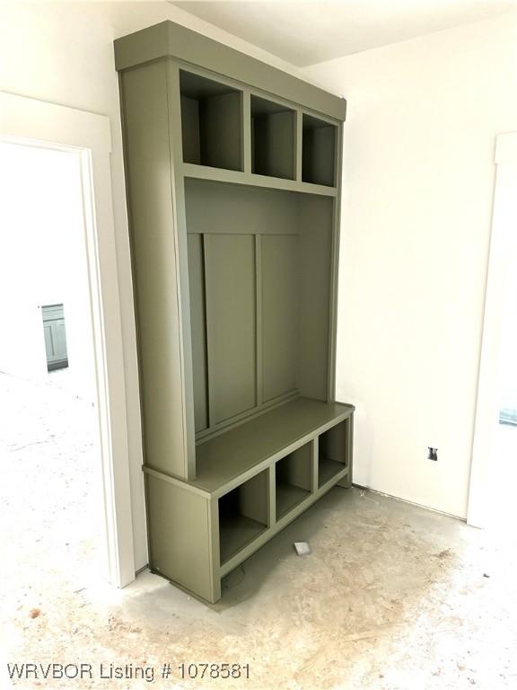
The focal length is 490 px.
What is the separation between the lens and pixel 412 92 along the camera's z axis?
2863mm

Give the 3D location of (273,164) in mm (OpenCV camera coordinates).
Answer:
(87, -1058, 2902)

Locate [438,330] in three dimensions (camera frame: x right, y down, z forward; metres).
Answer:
(1.09, -0.09, 2.99)

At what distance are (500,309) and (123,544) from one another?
2.36 m

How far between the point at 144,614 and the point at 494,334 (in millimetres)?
2329

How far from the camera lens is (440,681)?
1.96 metres

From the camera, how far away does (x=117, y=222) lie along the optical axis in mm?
2252

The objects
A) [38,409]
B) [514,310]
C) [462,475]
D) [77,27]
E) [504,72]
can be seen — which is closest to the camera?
[77,27]

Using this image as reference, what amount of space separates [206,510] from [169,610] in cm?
53

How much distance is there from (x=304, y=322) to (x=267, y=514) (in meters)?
1.35

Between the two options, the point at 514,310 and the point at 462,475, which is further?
the point at 514,310

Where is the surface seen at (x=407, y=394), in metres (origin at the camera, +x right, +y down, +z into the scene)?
(0.96, 0.32, 3.17)

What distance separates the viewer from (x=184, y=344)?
2.24m

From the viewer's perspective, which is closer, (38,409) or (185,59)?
(185,59)

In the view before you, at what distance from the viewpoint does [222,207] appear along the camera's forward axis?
271cm

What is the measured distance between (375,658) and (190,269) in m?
1.97

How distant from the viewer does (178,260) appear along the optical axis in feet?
7.04

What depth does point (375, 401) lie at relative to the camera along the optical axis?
3322 millimetres

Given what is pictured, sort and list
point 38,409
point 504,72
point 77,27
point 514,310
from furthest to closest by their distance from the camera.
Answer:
point 38,409
point 514,310
point 504,72
point 77,27

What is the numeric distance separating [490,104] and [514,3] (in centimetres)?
45

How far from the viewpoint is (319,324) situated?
3.38m

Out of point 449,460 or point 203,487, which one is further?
point 449,460

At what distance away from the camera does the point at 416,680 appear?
1.96 meters
